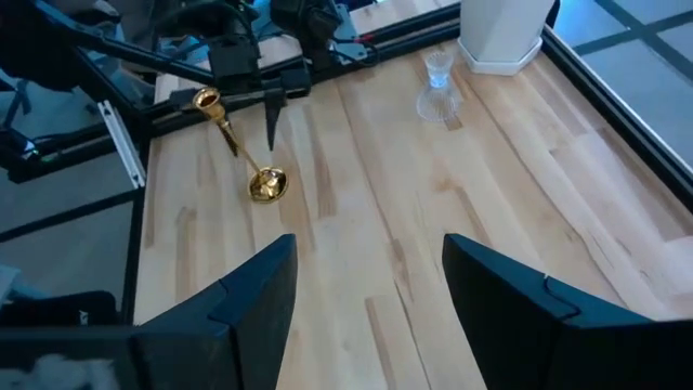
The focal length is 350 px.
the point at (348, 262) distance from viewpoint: 47 cm.
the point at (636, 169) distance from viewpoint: 46 cm.
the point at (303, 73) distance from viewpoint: 45 cm.
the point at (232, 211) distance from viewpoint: 55 cm.
